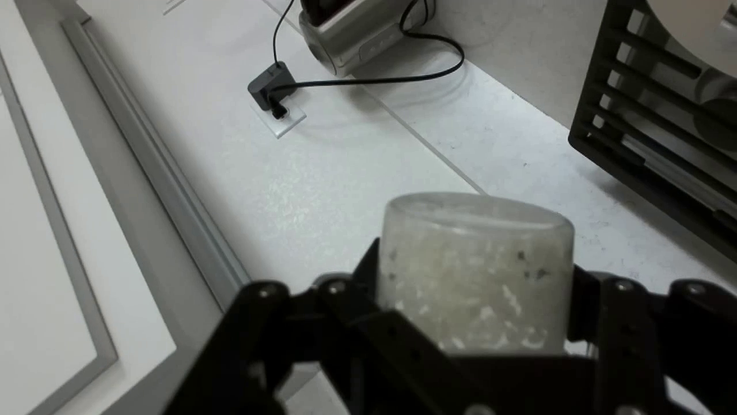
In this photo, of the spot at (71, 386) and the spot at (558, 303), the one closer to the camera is the spot at (558, 303).
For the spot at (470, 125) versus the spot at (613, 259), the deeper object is the spot at (470, 125).
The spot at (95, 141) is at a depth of 642 millimeters.
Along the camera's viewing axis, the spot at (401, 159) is 678 millimeters out.
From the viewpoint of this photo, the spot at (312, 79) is 796 millimeters away.
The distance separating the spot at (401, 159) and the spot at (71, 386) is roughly 504 millimeters.
